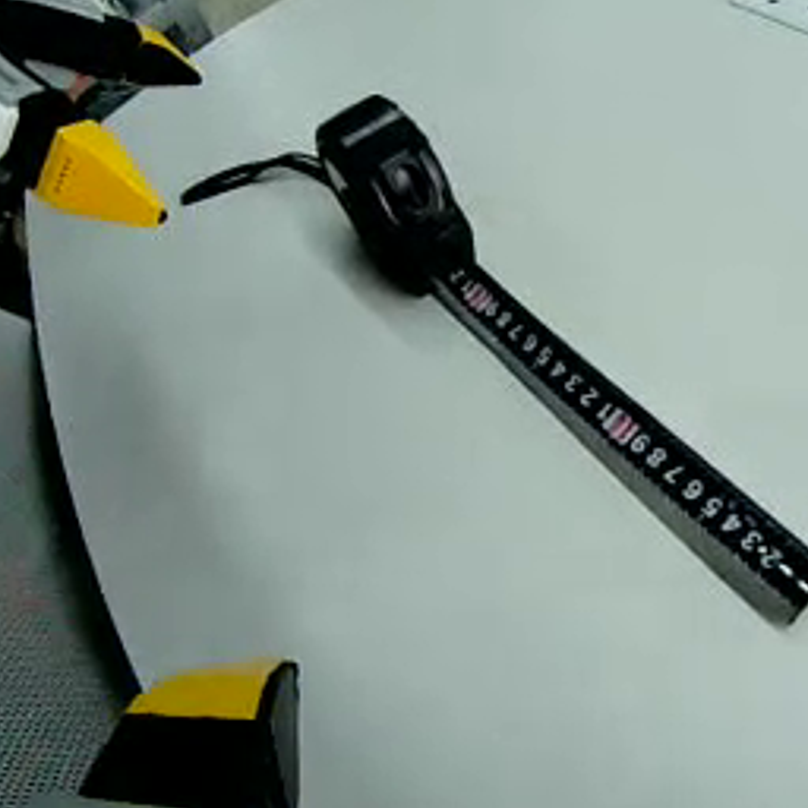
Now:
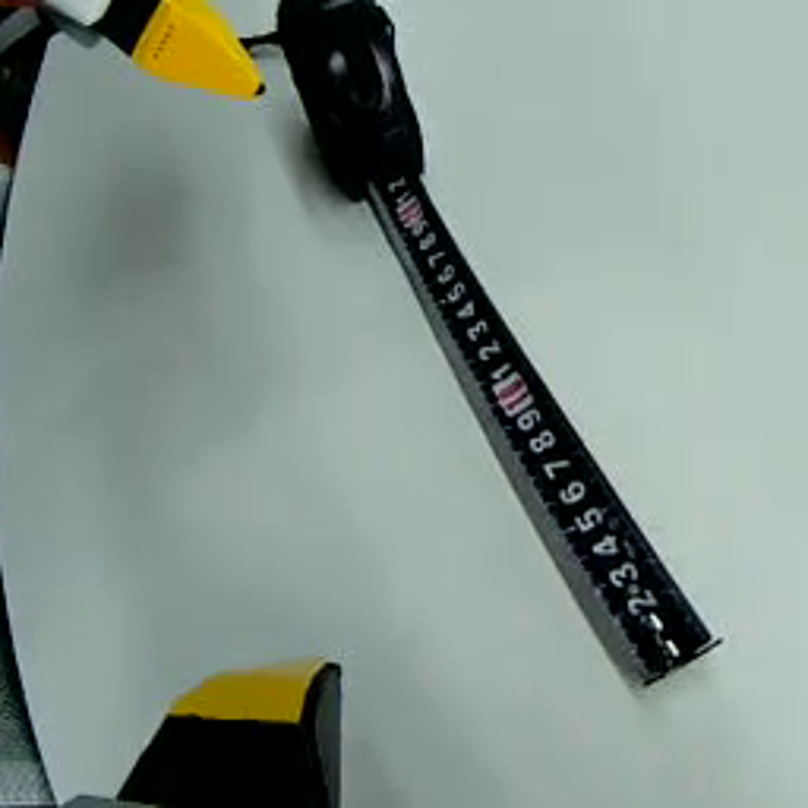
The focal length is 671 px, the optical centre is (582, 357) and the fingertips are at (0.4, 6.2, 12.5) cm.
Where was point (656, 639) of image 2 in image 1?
[791, 582]
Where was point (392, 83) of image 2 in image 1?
[442, 188]
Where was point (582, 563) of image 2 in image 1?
[719, 541]
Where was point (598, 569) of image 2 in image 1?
[731, 542]
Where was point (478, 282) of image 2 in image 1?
[561, 342]
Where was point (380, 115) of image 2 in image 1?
[435, 218]
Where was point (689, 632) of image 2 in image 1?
out of view
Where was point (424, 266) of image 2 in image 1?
[507, 341]
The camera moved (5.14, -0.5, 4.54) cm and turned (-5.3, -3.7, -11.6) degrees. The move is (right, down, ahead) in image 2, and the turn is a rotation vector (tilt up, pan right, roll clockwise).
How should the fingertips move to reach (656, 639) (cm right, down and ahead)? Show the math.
Same point in image 1: (791, 582)
Lens distortion: too large to triangulate
Depth ≈ 17.4 cm
Right of the camera ≈ 2.1 cm
Down from the camera ≈ 7.8 cm
From the fingertips = (right, down, depth) - fingertips = (2.1, 7.8, 17.4) - (0.4, 6.2, 12.5) = (1.7, 1.6, 4.9) cm
Is that point where the fingertips would close? no
